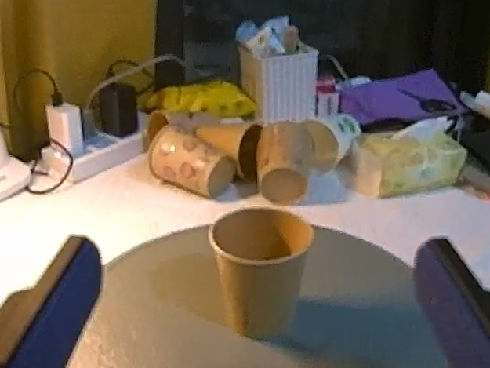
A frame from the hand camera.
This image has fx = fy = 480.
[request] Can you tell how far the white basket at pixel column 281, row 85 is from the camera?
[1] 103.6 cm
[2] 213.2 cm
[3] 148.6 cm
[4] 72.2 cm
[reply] 4
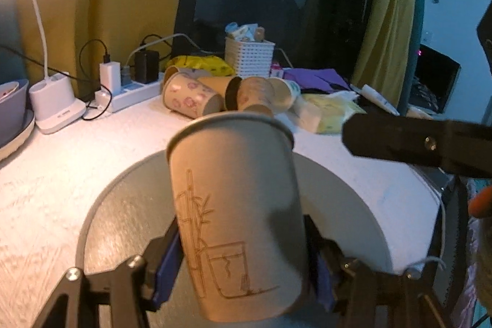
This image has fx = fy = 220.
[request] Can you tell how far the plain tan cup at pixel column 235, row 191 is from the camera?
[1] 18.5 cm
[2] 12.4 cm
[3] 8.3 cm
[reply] 3
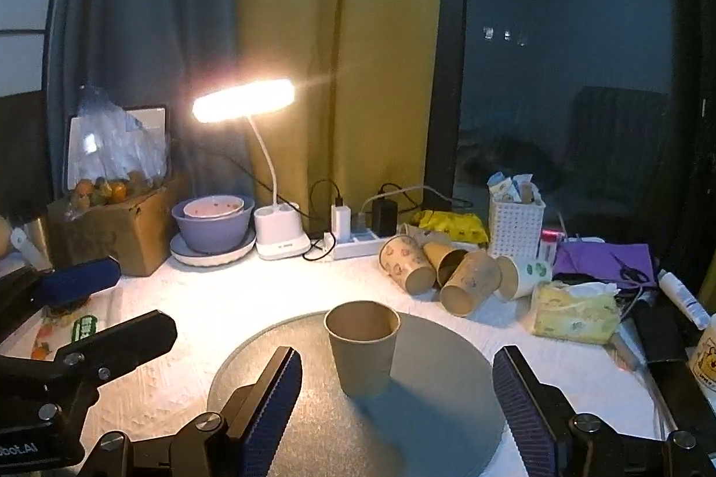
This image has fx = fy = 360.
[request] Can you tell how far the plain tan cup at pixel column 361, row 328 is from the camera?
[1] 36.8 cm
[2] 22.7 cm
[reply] 1
